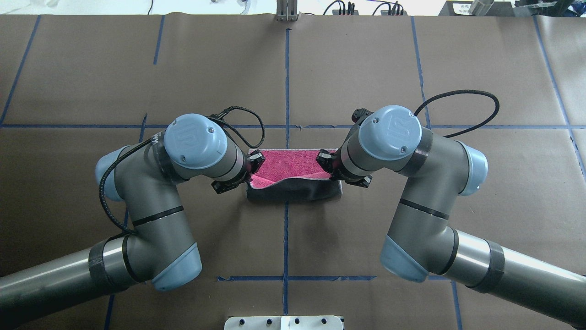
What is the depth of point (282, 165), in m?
0.850
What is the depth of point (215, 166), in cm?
48.4
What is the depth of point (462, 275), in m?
0.463
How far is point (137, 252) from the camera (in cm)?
45.4
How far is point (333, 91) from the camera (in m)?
0.936
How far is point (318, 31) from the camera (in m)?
1.020
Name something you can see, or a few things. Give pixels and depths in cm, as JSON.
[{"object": "aluminium frame post", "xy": [286, 10], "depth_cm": 99.2}, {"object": "metal cup", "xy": [478, 8], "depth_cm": 107.9}]
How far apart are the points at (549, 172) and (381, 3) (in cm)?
78.0
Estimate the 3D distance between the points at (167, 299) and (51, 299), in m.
0.324
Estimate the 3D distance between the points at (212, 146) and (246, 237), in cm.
40.8
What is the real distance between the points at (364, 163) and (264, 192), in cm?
35.5
